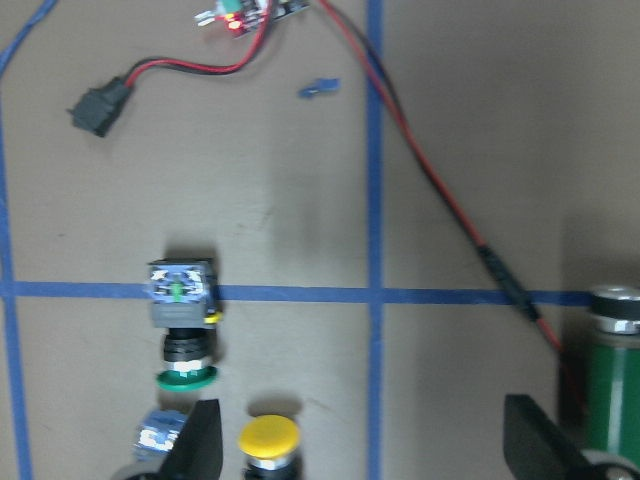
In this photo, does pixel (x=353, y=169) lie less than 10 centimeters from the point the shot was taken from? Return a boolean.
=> False
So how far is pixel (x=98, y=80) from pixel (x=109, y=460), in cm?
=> Estimated: 25.4 centimeters.
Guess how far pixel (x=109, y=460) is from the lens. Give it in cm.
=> Pixel (x=109, y=460) sits about 31.9 centimeters away.
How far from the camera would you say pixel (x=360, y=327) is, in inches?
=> I'd estimate 12.1 inches.
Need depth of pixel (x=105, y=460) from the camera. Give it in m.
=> The depth is 0.319 meters.
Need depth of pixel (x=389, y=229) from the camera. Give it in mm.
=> It's 299 millimeters away.
